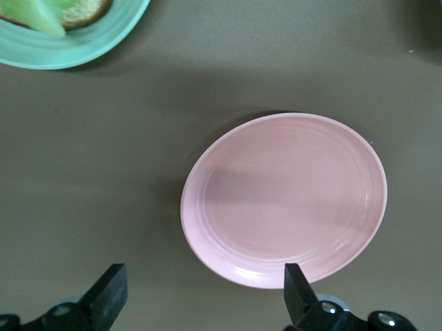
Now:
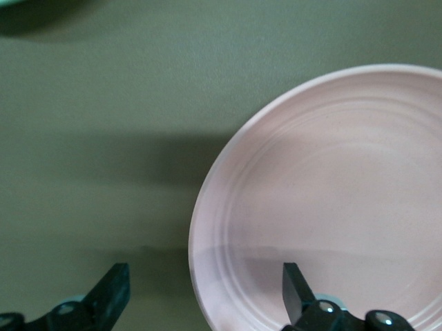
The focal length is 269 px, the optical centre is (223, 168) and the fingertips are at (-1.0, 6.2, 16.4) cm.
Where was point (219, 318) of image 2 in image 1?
[199, 248]
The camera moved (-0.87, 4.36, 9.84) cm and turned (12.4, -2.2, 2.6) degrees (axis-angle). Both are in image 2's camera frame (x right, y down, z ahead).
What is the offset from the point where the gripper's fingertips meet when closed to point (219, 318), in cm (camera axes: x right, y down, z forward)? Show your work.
Same point in image 1: (199, 248)
Lens distortion: too large to triangulate
Estimated depth ≈ 15.9 cm
Right of the camera = (x - centre x) · depth / focal length = (219 - 223) · 15.9 / 269 = -0.2 cm
Down from the camera = (y - centre y) · depth / focal length = (318 - 168) · 15.9 / 269 = 8.9 cm
Offset = (right, down, depth) - fingertips = (-0.2, 8.9, 15.9) - (-1.0, 6.2, 16.4) = (0.8, 2.7, -0.5) cm
If I closed now, would that point be between the fingertips? no
